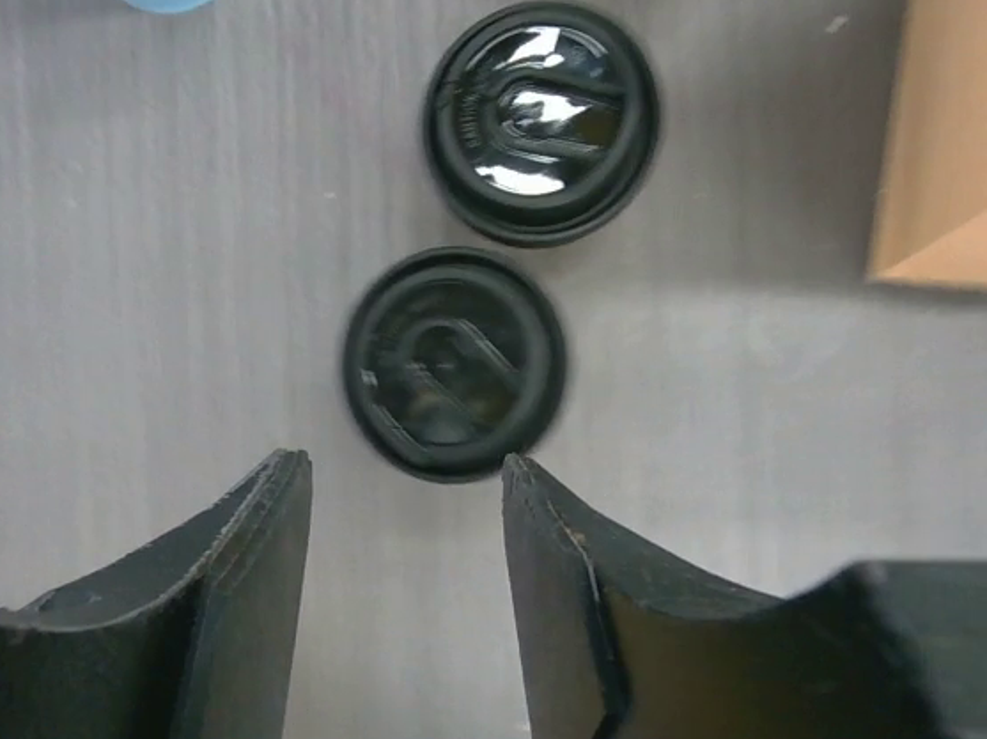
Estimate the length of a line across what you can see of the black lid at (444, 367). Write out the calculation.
True size ≈ 8.3 cm
Endpoints: (357, 424), (548, 301)
Size in the image = √((548 − 357)² + (424 − 301)²) = 227 px
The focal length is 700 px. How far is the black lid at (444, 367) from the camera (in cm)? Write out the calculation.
Distance = focal length × true size / size in the image = 700 × 8.3 / 227 = 25.6 cm
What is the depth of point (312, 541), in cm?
37.4
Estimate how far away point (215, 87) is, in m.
0.380
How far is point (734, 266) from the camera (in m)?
0.328
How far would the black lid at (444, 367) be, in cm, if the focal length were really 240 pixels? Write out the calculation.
Distance = focal length × true size / size in the image = 240 × 8.3 / 227 = 8.8 cm
